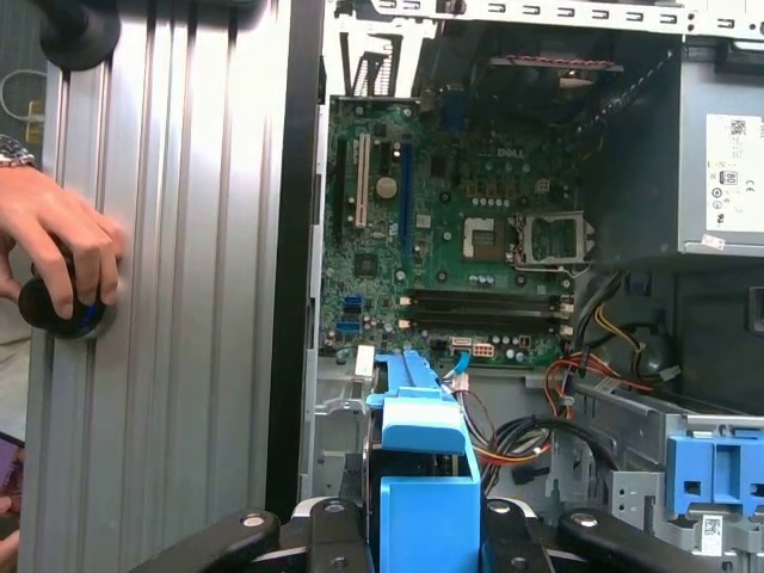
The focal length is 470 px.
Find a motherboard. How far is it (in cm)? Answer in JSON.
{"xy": [457, 244], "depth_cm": 44.3}
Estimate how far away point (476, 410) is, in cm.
44.4
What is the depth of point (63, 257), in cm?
39.3
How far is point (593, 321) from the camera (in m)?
0.449
